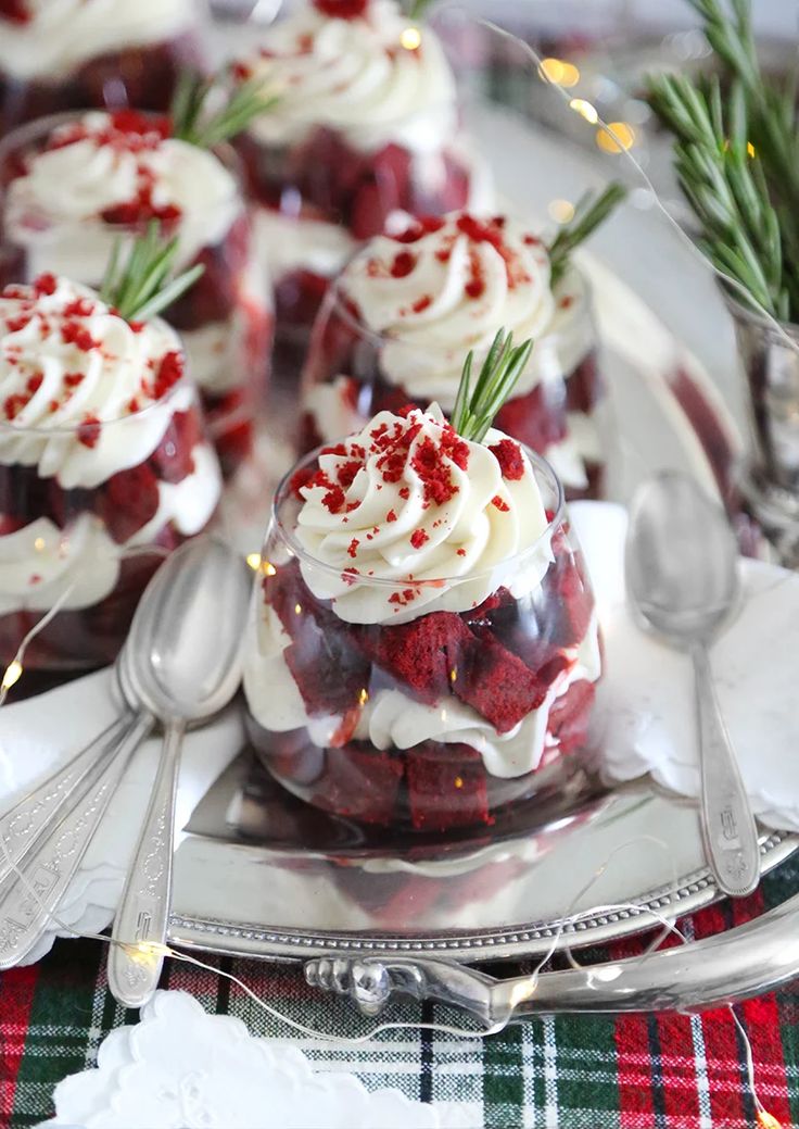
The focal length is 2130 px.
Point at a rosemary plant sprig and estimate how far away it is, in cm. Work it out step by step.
Location: (489, 386)
Opposite edges: (459, 435), (512, 335)
Span in the image = sqrt((512 - 459)^2 + (435 - 335)^2) = 113 px
Actual span ≈ 2.8 cm
Depth = focal length * actual span / span in the image = 2130 * 2.8 / 113 = 52.8 cm
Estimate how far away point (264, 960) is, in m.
0.502
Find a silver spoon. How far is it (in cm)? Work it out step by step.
Location: (176, 698)
Opposite edges: (129, 1006), (206, 539)
Span in the image = sqrt((206 - 129)^2 + (1006 - 539)^2) = 473 px
Actual span ≈ 12.4 cm
Depth = focal length * actual span / span in the image = 2130 * 12.4 / 473 = 55.8 cm
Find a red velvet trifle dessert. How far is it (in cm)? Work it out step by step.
Location: (423, 619)
Opposite edges: (393, 827), (497, 346)
Span in the image = sqrt((497 - 393)^2 + (827 - 346)^2) = 492 px
Actual span ≈ 11.7 cm
Depth = focal length * actual span / span in the image = 2130 * 11.7 / 492 = 50.7 cm
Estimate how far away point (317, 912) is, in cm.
51.3
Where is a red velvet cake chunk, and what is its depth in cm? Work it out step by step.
Location: (421, 653)
Opposite edges: (365, 649), (463, 654)
Span in the image = sqrt((463 - 365)^2 + (654 - 649)^2) = 98 px
Actual span ≈ 2.3 cm
Depth = focal length * actual span / span in the image = 2130 * 2.3 / 98 = 50.0 cm
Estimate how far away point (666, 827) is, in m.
0.531
